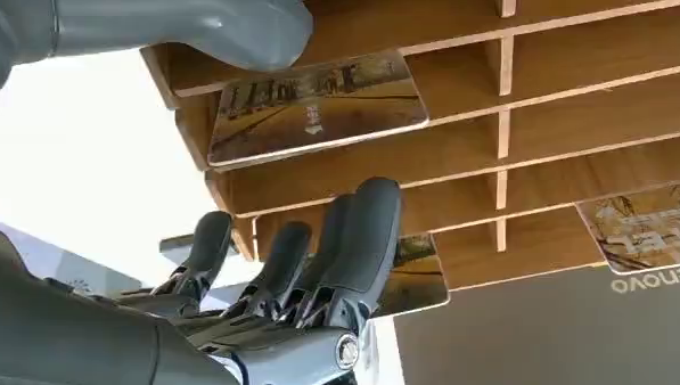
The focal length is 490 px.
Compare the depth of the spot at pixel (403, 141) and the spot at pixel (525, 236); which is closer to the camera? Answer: spot at pixel (403, 141)
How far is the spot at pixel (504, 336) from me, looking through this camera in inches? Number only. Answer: 12.9
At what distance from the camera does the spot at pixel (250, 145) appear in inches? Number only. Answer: 4.8
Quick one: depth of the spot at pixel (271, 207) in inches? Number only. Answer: 7.1
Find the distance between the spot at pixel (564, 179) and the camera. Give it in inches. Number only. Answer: 7.6
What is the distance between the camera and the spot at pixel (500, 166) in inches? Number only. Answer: 6.9
